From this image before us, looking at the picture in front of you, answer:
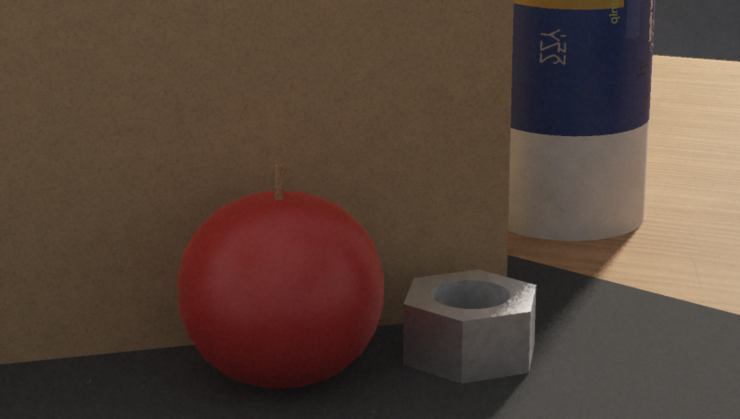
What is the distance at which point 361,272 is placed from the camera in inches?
20.24

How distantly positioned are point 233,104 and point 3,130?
0.07m

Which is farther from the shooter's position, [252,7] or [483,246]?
[483,246]

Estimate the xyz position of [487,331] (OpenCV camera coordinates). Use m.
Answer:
(0.035, 0.036, 0.533)

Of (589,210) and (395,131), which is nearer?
(395,131)

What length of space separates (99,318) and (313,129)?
0.290ft

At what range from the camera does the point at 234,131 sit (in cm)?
54.7

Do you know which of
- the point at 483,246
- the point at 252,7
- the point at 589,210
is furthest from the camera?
the point at 589,210

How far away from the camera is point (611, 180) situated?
2.149ft

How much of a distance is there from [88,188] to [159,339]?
0.179ft

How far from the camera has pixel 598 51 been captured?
25.08 inches

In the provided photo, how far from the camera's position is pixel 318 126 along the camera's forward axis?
1.815 ft

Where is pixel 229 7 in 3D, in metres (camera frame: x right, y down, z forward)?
(-0.042, -0.060, 0.534)

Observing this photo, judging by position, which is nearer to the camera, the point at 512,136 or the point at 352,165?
the point at 352,165

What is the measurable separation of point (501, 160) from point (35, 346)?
6.21 inches

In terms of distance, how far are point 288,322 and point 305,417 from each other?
0.03 metres

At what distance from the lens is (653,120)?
81.3 cm

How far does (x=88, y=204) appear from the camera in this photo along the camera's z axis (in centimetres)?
54.2

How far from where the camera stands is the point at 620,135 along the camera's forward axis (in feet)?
2.14

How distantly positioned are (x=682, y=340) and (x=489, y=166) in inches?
3.24

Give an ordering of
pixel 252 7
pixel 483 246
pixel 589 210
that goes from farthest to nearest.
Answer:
pixel 589 210, pixel 483 246, pixel 252 7

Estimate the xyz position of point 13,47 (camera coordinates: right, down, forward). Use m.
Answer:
(-0.104, -0.047, 0.521)

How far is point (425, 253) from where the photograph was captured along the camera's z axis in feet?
1.89
